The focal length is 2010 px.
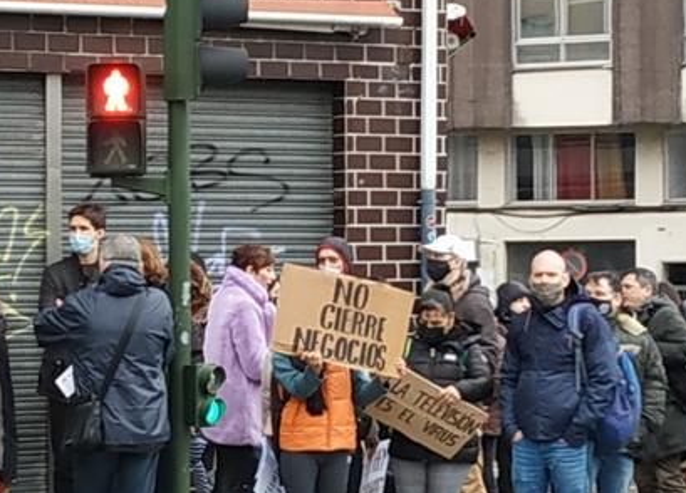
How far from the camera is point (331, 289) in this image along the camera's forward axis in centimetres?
1024

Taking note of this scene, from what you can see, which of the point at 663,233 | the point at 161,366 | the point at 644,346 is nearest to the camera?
the point at 161,366

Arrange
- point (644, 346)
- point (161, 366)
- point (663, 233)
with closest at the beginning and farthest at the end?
1. point (161, 366)
2. point (644, 346)
3. point (663, 233)

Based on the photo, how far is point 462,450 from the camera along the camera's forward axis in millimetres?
10785

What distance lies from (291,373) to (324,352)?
21 cm

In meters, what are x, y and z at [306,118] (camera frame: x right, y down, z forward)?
(-0.26, -0.90, 14.13)

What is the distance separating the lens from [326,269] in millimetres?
10775

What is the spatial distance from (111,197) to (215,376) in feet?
12.7

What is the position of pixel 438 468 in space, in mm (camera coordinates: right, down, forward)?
(514, 1195, 10810)

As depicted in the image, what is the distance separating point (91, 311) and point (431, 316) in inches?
81.6

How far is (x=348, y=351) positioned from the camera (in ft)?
33.5

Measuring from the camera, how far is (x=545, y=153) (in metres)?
41.8

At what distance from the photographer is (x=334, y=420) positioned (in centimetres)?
1027

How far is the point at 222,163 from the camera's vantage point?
1382 cm

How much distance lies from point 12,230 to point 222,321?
2549mm

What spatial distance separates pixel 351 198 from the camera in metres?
14.0

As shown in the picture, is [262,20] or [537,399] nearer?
[537,399]

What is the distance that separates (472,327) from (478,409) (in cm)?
60

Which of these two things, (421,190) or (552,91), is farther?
(552,91)

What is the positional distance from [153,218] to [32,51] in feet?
4.78

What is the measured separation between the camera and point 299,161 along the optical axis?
14090 mm

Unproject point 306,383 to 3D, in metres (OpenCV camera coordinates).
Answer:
(-0.19, 0.69, 10.14)

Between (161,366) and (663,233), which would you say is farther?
(663,233)
